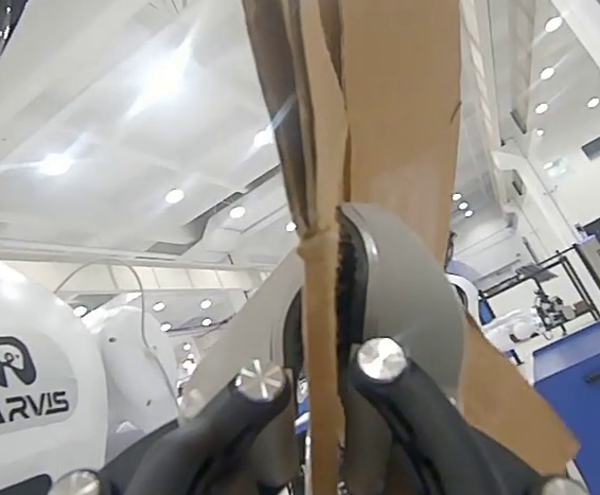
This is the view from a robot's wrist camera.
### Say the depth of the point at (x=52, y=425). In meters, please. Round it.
0.29

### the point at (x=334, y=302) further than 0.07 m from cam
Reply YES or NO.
YES

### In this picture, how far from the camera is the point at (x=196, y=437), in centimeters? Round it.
8

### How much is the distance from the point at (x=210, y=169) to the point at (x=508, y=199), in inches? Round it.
134

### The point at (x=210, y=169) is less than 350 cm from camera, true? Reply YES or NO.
NO

